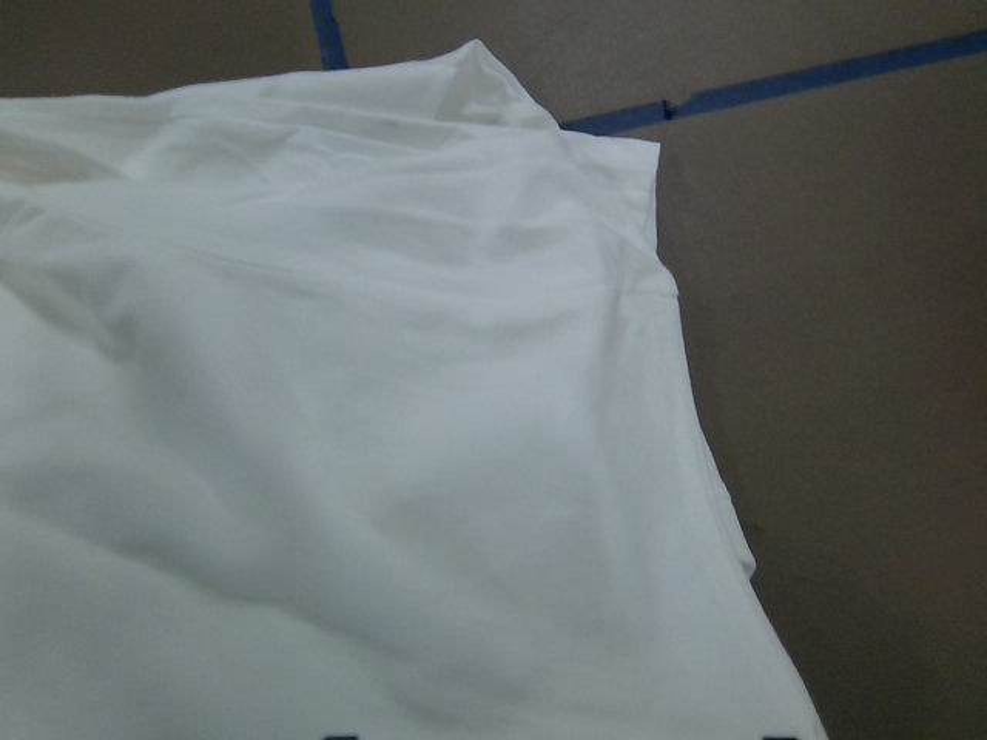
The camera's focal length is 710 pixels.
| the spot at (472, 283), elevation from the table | 2.2 centimeters. |
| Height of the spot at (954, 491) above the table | 0.0 centimeters. |
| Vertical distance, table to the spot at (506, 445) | 2.6 centimeters. |
